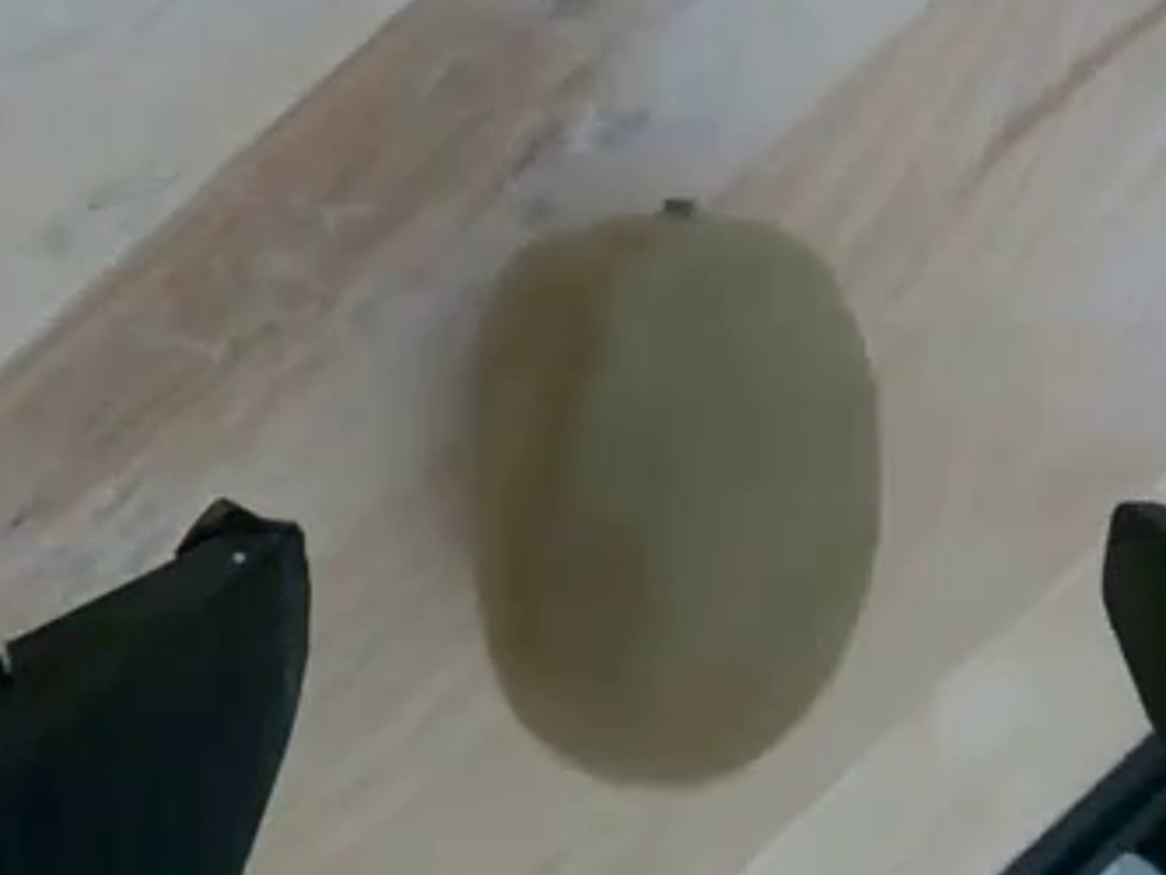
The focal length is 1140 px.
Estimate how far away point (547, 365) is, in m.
0.12
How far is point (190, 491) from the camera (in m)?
0.15
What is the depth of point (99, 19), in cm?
13.2
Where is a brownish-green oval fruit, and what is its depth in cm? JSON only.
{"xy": [677, 477], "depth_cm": 11.9}
